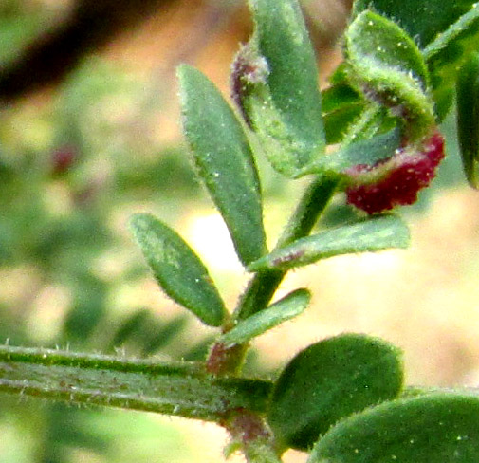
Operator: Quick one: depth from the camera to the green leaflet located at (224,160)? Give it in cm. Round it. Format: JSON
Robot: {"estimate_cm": 6}
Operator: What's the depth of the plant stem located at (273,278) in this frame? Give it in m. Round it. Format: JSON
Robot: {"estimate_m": 0.06}
